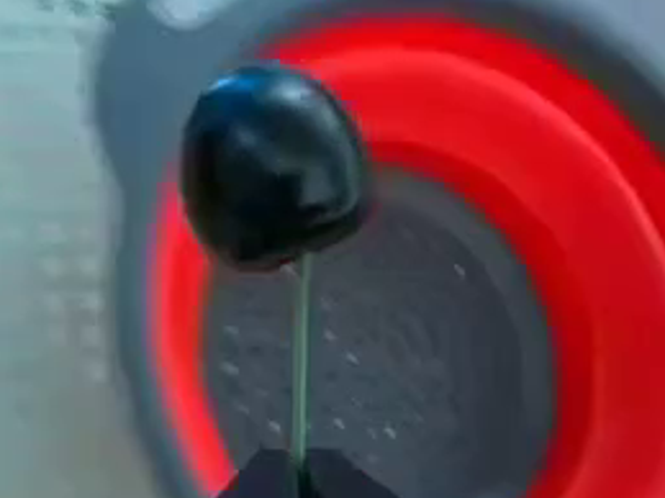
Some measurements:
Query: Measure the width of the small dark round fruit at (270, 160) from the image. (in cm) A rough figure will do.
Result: 2 centimeters
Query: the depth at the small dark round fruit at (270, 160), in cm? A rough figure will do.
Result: 10 centimeters
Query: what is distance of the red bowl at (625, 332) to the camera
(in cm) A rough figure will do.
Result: 27 centimeters
